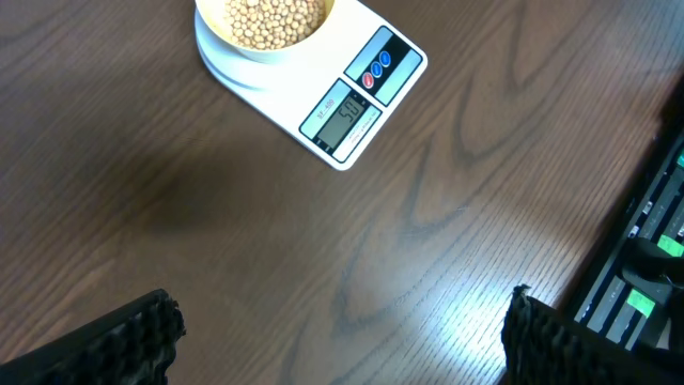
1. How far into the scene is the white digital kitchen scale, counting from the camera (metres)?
0.344 m.
